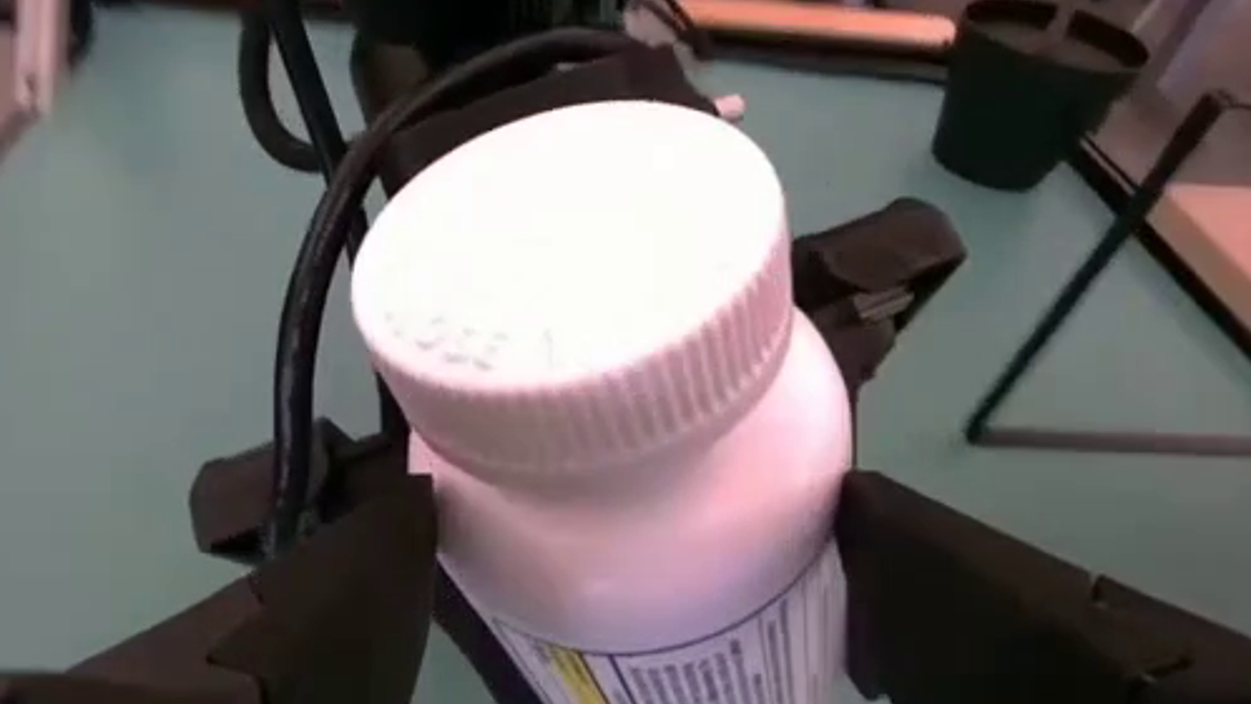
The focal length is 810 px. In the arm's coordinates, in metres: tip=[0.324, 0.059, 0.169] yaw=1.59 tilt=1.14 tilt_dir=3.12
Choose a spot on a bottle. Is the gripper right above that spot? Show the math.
Bottle: at (614, 388)
Spot straight below the gripper: (634, 503)
Error right in the image ≈ -0.008 m
Error up in the image ≈ -0.013 m, ignoring height (the point only appears above the landing spot because of the viewpoint)
Image right, in the arm's axes = (cos(yaw), sin(yaw)) = (cos(1.59), sin(1.59)) = (-0.019, 1.000)
Image up, in the arm's axes = (-sin(yaw), cos(yaw)) = (-1.000, -0.019)
Move = error right · image right + error up · image up = -0.008 · (-0.019, 1.000) + (-0.013) · (-1.000, -0.019) = (0.013, -0.008) m
New position = tip + move = (0.324, 0.059) + (0.013, -0.008) = (0.337, 0.051) m
Length of the move = √(0.013² + (-0.008)²) = 0.015 m
Lined up (within 0.02 m)? 0.015 < 0.02, so yes
